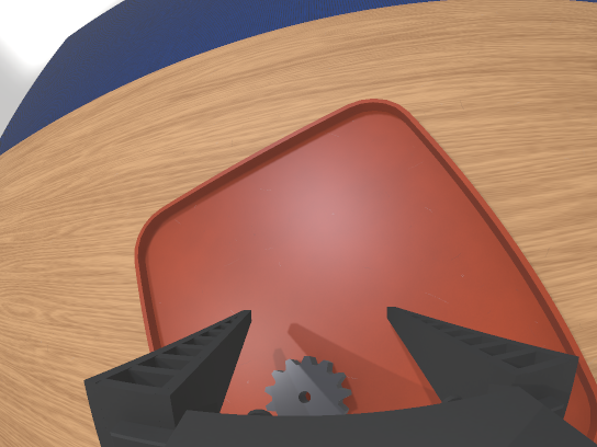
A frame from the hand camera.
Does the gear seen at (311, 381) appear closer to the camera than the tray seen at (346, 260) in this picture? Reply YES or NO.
YES
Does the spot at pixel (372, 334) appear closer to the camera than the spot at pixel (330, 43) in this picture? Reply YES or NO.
YES
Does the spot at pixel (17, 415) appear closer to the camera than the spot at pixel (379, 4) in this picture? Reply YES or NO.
YES
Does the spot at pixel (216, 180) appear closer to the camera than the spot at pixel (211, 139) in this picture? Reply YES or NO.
YES
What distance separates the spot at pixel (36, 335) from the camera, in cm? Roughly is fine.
25 centimeters
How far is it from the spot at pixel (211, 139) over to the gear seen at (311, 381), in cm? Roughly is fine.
21 centimeters
